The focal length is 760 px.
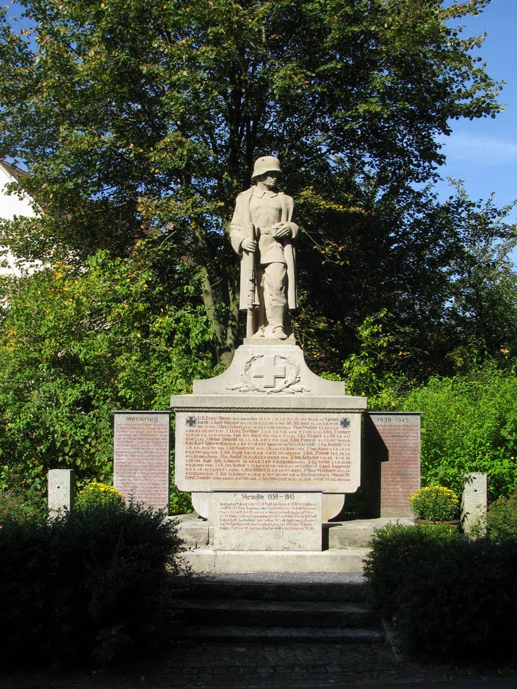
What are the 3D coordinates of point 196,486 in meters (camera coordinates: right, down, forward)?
(-0.76, 1.73, 9.31)

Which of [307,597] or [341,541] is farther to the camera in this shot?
[341,541]

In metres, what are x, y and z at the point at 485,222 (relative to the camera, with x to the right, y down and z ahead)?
(5.63, -3.04, 19.02)

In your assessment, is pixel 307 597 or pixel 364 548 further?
pixel 364 548

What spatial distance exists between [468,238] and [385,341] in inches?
206

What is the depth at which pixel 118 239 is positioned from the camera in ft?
56.8

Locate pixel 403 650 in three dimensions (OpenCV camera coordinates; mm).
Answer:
(1117, 2360, 5887)

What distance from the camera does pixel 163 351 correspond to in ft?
45.6

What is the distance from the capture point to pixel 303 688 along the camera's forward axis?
5.36m

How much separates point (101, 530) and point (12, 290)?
30.4 feet

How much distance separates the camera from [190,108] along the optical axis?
48.1ft

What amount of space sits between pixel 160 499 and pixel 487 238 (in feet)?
42.2

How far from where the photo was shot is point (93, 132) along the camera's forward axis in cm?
1533

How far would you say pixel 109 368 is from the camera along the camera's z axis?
44.2 feet

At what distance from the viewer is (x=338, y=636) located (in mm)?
6379

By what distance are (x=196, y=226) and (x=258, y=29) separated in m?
3.97

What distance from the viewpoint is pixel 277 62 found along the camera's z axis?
14859mm

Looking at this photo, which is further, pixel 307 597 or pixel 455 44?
pixel 455 44

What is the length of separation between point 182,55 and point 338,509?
9292 mm

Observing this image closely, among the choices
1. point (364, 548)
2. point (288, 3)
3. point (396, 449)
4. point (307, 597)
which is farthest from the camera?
point (288, 3)

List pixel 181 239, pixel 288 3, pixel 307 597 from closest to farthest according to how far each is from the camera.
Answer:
1. pixel 307 597
2. pixel 288 3
3. pixel 181 239

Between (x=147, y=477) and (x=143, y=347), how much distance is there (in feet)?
13.7

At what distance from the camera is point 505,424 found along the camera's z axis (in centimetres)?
1211
